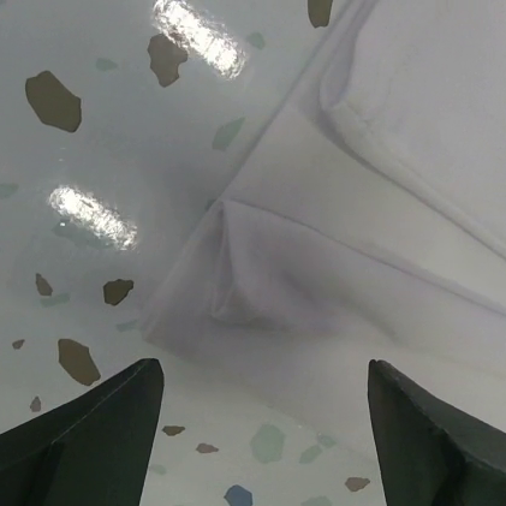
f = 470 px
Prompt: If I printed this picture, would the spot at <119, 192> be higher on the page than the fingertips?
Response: yep

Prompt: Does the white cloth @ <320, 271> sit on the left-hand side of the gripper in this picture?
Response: nope

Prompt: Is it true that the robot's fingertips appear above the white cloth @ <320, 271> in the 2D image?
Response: nope

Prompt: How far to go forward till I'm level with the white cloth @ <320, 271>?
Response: approximately 4.1 cm

